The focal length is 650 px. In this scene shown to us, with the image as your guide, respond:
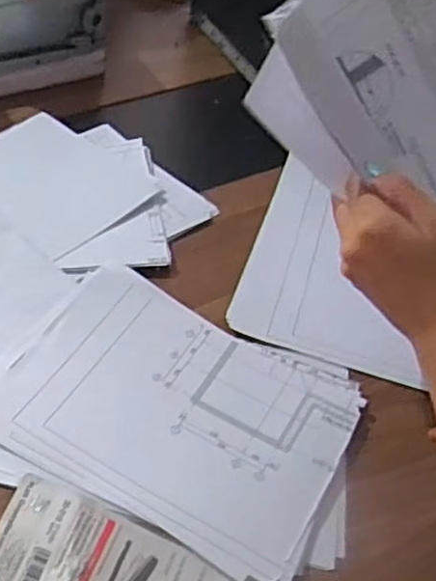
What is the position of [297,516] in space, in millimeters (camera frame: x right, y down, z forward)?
(47, 134, 377)

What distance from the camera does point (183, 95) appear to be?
0.68 m

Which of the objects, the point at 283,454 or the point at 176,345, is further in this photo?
the point at 176,345

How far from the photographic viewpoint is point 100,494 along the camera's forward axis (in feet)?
1.19

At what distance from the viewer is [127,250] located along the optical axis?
19.98 inches

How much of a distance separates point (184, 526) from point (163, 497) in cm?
2.1

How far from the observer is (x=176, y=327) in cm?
46.8

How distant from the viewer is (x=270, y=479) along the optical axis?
1.292 feet

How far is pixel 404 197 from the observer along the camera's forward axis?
398 mm

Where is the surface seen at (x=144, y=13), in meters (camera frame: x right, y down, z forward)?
(-0.094, -0.330, 0.847)

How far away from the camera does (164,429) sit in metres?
0.41

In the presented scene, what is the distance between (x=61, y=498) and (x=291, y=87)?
0.859 feet

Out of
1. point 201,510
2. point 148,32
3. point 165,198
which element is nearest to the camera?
point 201,510

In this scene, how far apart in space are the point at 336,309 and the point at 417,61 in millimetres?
171

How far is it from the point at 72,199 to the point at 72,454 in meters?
0.24

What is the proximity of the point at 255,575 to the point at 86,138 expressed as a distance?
1.363ft

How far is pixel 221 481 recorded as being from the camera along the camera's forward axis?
38.8 cm

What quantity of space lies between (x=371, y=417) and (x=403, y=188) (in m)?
0.15

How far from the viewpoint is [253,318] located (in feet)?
1.61

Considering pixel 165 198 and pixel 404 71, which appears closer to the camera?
pixel 404 71

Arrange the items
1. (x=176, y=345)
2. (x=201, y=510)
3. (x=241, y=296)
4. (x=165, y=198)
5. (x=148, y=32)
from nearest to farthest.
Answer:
1. (x=201, y=510)
2. (x=176, y=345)
3. (x=241, y=296)
4. (x=165, y=198)
5. (x=148, y=32)

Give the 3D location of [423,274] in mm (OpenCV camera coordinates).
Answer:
(110, -6, 375)
